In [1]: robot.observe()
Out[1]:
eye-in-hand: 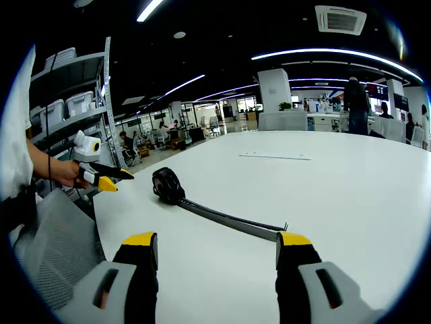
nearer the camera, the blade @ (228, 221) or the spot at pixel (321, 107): blade @ (228, 221)
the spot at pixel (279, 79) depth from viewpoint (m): 4.06
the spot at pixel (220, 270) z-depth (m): 0.15
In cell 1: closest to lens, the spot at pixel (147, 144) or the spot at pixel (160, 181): spot at pixel (160, 181)
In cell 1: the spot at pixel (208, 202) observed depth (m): 0.32
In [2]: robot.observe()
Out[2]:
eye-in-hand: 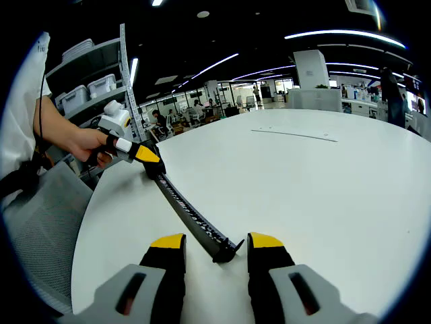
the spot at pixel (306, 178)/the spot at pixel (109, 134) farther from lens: spot at pixel (109, 134)
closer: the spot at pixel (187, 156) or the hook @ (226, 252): hook @ (226, 252)
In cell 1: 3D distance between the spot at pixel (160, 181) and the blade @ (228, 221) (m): 0.19
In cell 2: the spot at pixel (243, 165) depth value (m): 0.26
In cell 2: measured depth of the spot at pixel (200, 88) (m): 5.39
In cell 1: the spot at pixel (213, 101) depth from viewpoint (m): 4.81
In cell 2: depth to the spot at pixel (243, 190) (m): 0.20
